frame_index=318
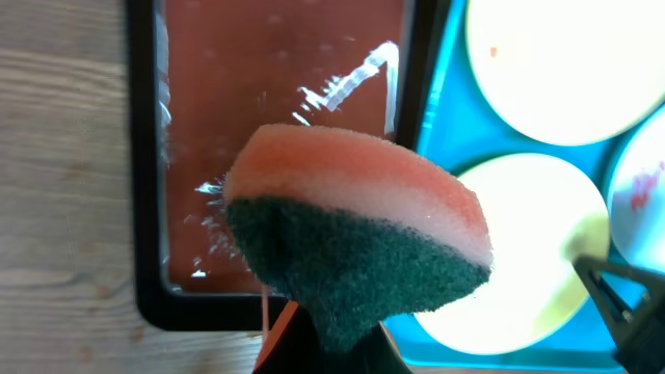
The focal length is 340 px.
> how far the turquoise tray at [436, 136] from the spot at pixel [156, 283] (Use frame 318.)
25.1 cm
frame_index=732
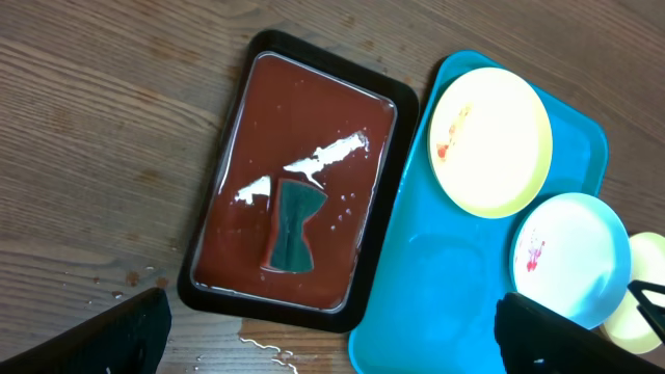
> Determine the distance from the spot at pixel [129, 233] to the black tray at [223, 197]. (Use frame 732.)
9.2 cm
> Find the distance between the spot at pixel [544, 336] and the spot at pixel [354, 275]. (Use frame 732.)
31.6 cm
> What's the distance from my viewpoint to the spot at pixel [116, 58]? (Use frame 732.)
31.3 cm
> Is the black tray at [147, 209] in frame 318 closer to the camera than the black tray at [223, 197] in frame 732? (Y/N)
Y
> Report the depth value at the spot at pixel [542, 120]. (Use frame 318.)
27.2 cm
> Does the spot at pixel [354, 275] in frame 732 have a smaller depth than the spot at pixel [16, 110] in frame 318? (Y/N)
N
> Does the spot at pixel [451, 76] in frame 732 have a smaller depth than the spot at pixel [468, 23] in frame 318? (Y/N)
N
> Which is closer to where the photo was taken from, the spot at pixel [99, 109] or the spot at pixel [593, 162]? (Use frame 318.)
the spot at pixel [99, 109]
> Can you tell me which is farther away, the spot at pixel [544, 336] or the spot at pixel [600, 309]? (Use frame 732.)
the spot at pixel [600, 309]
